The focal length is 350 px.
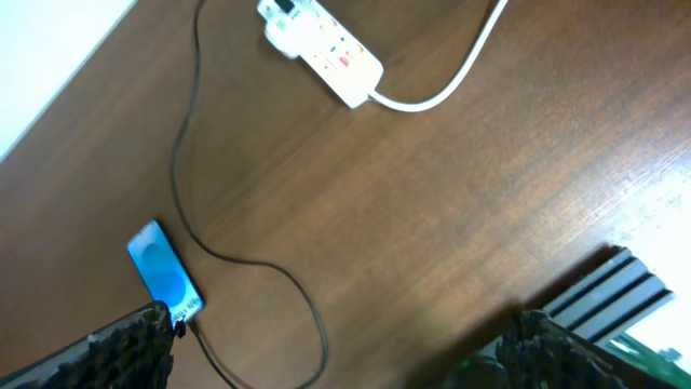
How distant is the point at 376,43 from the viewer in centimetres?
46.2

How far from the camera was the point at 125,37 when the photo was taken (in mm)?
602

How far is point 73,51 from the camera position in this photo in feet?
1.939

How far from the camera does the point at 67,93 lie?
0.633 metres

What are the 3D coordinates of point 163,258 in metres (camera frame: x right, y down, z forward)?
(-0.267, 0.098, 0.521)

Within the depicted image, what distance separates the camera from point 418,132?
1.428 feet

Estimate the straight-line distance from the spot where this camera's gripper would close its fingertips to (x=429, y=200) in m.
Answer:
0.346

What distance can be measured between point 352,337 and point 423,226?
164 millimetres

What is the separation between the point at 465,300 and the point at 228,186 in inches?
13.89

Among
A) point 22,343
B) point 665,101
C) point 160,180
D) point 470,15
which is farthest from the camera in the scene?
point 22,343

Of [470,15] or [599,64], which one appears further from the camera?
[470,15]

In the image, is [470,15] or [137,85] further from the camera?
[137,85]

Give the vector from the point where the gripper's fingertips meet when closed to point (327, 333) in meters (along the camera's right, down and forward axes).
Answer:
(-0.019, 0.143, 0.351)

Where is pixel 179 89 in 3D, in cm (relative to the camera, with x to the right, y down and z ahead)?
(-25.9, -16.6, 55.6)

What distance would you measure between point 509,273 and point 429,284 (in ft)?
0.292

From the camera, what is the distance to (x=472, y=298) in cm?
40.0

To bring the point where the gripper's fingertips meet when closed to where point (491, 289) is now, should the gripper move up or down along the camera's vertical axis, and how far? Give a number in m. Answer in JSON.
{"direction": "down", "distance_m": 0.073}

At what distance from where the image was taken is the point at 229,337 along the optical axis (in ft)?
1.598

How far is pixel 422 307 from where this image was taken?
41.5cm

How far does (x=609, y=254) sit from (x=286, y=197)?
1.246ft

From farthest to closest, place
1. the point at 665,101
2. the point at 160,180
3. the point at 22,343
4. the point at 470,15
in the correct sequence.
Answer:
the point at 22,343, the point at 160,180, the point at 470,15, the point at 665,101

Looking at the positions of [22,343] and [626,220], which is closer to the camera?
[626,220]

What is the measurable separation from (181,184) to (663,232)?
0.604 meters

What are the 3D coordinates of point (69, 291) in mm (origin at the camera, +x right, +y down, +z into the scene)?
(-461, 166, 587)

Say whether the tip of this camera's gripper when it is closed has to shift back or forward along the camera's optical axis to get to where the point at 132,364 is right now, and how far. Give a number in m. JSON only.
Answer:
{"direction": "back", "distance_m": 0.017}

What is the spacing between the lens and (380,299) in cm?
43.0

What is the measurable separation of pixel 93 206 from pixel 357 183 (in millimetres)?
464
